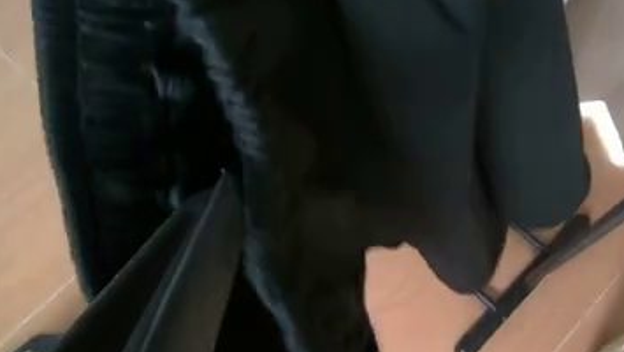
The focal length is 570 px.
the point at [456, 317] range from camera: 1.1 meters
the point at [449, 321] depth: 1.1 meters
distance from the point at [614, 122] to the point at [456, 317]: 0.6 meters
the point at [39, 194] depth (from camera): 1.4 meters
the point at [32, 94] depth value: 1.4 meters
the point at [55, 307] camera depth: 1.3 meters
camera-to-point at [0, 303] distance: 1.3 meters
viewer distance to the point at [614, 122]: 1.2 meters
